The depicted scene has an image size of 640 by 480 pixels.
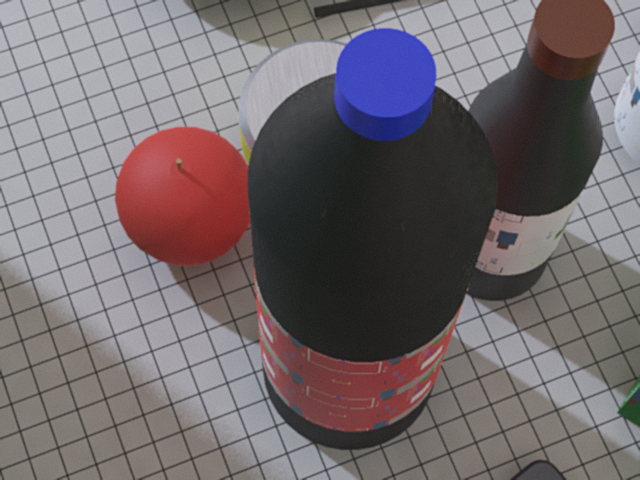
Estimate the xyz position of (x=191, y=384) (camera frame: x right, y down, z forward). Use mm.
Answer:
(-65, 73, 691)

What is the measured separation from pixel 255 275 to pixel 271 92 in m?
0.19

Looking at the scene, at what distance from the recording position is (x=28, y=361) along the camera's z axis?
0.69m

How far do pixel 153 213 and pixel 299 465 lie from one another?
0.14 metres

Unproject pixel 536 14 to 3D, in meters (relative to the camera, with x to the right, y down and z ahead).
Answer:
(0.080, -0.083, 0.507)

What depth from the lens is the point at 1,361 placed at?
69.4 centimetres

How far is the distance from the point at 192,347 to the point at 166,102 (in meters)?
0.14

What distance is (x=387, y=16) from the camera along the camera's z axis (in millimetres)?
771

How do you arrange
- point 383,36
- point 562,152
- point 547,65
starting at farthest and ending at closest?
point 562,152 > point 547,65 > point 383,36

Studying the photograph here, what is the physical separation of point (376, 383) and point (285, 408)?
4.01 inches

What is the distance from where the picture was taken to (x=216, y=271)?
71.3 cm

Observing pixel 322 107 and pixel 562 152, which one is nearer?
pixel 322 107

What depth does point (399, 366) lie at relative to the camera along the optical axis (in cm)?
55.0

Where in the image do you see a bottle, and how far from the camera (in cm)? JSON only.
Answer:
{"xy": [541, 142], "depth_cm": 55.7}

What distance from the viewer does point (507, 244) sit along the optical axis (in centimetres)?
63.5

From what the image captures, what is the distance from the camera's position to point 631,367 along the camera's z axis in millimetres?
698

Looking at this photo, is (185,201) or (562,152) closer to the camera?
(562,152)

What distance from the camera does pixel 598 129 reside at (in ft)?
1.90
